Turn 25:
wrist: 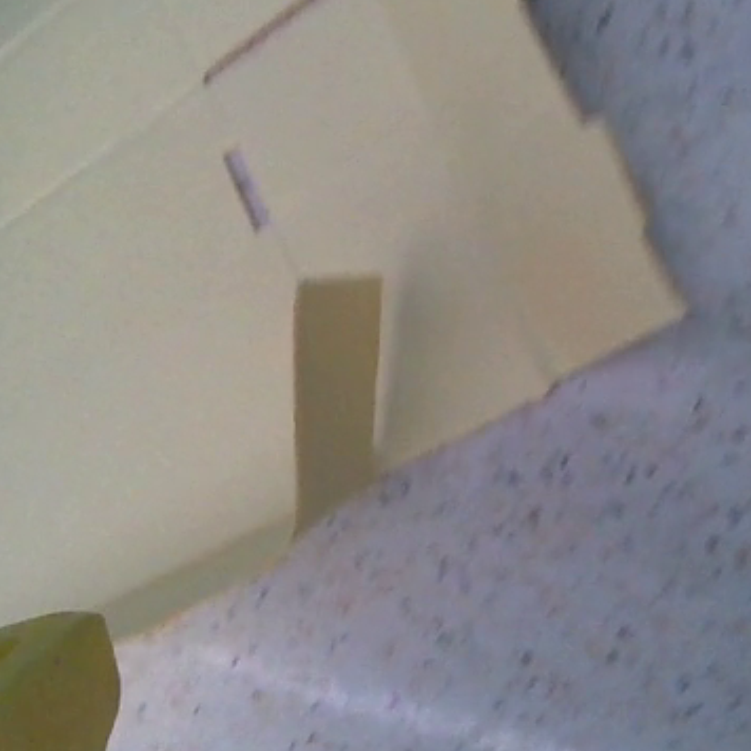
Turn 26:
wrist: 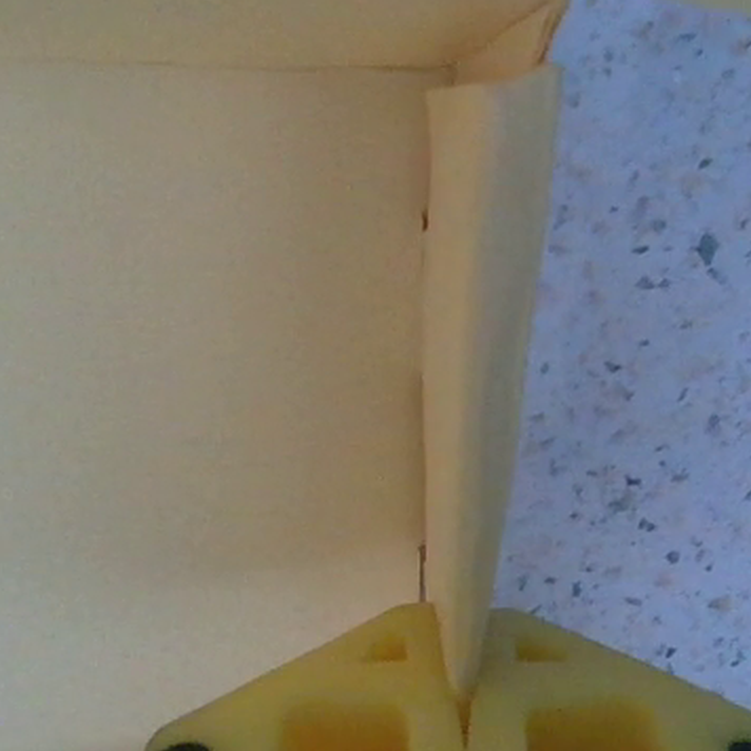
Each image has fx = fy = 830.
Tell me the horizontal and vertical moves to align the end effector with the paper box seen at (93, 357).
Left: 4.1 centimetres, then up: 3.1 centimetres
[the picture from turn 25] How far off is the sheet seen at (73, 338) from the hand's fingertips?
Approx. 15.5 centimetres
